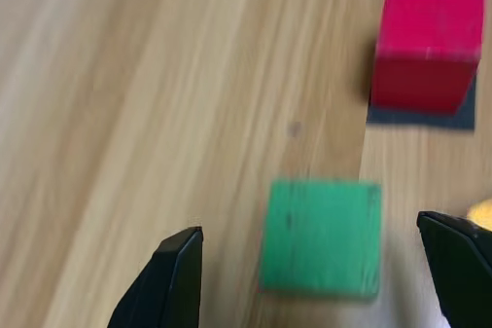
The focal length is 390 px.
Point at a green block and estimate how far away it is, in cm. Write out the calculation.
Position in the image: (321, 243)
Opposite edges: (263, 236), (380, 241)
Span in pixels = sqrt((380 - 263)^2 + (241 - 236)^2) = 117 px
True span: about 4.2 cm
Depth = focal length * true span / span in pixels = 390 * 4.2 / 117 = 14.0 cm
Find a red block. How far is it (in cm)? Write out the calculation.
Position in the image: (427, 56)
Opposite edges: (377, 40), (480, 50)
Span in pixels = sqrt((480 - 377)^2 + (50 - 40)^2) = 103 px
True span: about 4.0 cm
Depth = focal length * true span / span in pixels = 390 * 4.0 / 103 = 15.1 cm
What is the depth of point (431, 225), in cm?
11.4
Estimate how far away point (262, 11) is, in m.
0.24
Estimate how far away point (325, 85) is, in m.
0.21
